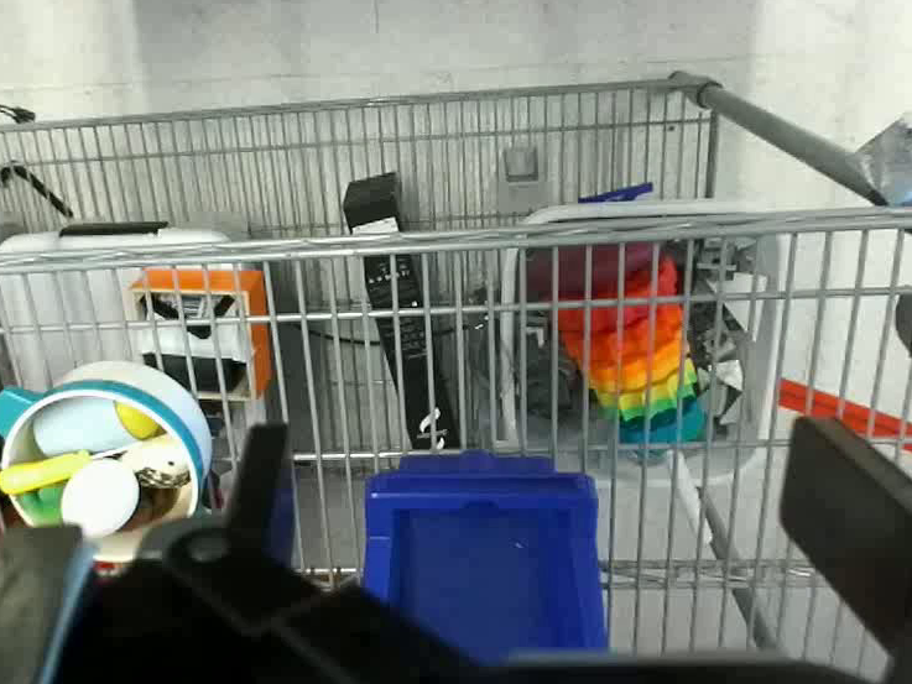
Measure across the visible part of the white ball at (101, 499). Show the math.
True size ≈ 4.2 cm
Edges: (75, 473), (124, 522)
Size in the image = √((124 − 75)² + (522 − 473)²) = 69 px
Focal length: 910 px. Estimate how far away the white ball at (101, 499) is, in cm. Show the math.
Depth = focal length × true size / size in the image = 910 × 4.2 / 69 = 55.4 cm
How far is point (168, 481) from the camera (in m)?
0.582
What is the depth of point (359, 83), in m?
1.206
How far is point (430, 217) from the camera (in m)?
1.210
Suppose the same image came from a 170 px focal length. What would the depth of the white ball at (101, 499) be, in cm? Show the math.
Depth = focal length × true size / size in the image = 170 × 4.2 / 69 = 10.3 cm
